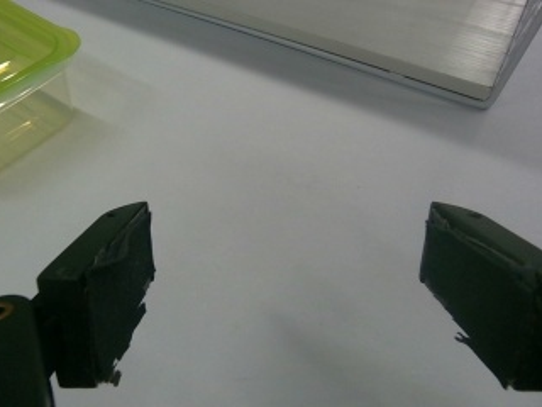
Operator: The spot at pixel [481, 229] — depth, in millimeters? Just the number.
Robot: 81
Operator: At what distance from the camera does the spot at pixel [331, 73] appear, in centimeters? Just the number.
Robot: 25.3
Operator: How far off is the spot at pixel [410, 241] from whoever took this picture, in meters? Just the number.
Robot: 0.174
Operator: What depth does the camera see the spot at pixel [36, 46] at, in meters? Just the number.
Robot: 0.202
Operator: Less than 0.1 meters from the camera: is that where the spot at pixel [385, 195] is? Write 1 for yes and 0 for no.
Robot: 0
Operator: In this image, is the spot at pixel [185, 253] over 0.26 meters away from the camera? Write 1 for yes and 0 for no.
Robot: 0
